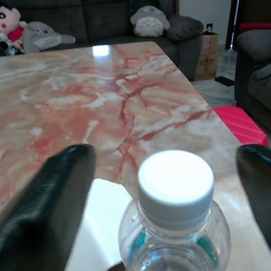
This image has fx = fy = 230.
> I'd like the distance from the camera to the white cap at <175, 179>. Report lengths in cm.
around 8 cm
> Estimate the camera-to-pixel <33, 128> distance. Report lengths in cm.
around 36 cm
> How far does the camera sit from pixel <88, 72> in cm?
around 54 cm
